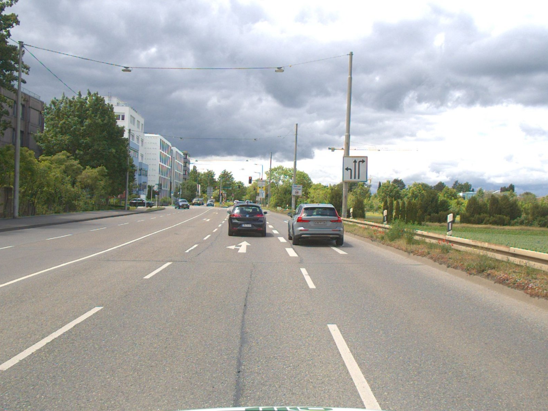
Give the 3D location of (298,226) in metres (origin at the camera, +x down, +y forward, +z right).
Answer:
(0.71, 19.36, 0.86)

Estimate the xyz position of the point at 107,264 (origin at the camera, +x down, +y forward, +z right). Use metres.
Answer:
(1.34, 13.13, -3.99)

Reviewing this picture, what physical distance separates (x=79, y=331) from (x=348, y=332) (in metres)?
3.17

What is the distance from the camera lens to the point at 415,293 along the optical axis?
9.65 m

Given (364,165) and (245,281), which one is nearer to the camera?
(245,281)

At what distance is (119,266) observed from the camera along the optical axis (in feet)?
41.8

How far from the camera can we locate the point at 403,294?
9.41 m

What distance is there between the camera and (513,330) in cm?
690

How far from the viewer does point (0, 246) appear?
1746 cm

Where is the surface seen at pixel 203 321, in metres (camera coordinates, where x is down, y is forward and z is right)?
(1.43, 7.15, -0.91)

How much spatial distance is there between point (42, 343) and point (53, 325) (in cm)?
85

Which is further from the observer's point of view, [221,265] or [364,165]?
[364,165]

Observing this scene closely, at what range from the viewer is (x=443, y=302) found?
8675 millimetres

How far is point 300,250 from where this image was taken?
708 inches

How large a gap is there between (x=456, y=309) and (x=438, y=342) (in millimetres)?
2085

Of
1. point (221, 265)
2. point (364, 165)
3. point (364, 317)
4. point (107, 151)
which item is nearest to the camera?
point (364, 317)

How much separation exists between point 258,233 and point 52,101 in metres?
46.9

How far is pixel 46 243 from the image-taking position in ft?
62.8

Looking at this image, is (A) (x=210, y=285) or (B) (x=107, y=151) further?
(B) (x=107, y=151)

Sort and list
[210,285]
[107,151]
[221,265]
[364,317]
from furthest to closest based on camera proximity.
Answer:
[107,151] > [221,265] > [210,285] > [364,317]

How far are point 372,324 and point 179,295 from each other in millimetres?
3403

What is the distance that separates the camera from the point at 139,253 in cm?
1614

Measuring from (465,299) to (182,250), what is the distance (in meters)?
10.1
